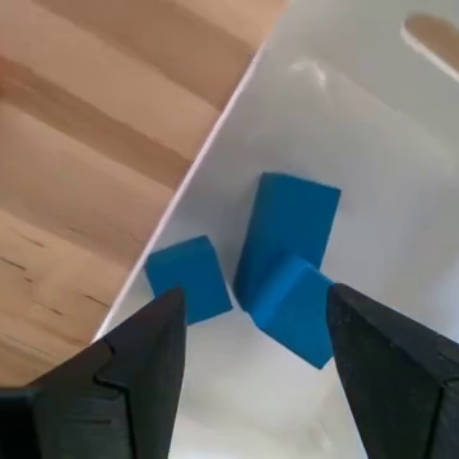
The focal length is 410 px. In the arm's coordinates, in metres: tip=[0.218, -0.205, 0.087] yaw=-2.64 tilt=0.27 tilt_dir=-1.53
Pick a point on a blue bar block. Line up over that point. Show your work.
Blue bar block: at (181, 267)
Where the gripper would land: (220, 244)
Offset right in the picture: about -0.020 m
Offset up in the picture: about -0.005 m
Picture right, in the arm's axes = (cos(yaw), sin(yaw)) = (cos(-2.64), sin(-2.64)) = (-0.877, -0.481)
Picture up, in the arm's axes = (-sin(yaw), cos(yaw)) = (0.481, -0.877)
Move = offset right * picture right + offset up * picture up = -0.020 * (-0.877, -0.481) + (-0.005) * (0.481, -0.877) = (0.015, 0.014) m
Target = tip + move = (0.218, -0.205) + (0.015, 0.014) = (0.233, -0.191) m
Distance to move = sqrt(0.015^2 + 0.014^2) = 0.021 m
Lined up before moving (within 0.02 m)? 0.021 >= 0.02, so no
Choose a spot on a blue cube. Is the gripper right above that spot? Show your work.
Blue cube: at (288, 313)
Where the gripper would land: (220, 244)
Offset right in the picture: about 0.024 m
Offset up in the picture: about -0.023 m
Picture right, in the arm's axes = (cos(yaw), sin(yaw)) = (cos(-2.64), sin(-2.64)) = (-0.877, -0.481)
Picture up, in the arm's axes = (-sin(yaw), cos(yaw)) = (0.481, -0.877)
Move = offset right * picture right + offset up * picture up = 0.024 * (-0.877, -0.481) + (-0.023) * (0.481, -0.877) = (-0.032, 0.009) m
Target = tip + move = (0.218, -0.205) + (-0.032, 0.009) = (0.186, -0.196) m
Distance to move = sqrt((-0.032)^2 + 0.009^2) = 0.033 m
Lined up (within 0.02 m)? 0.033 >= 0.02, so no
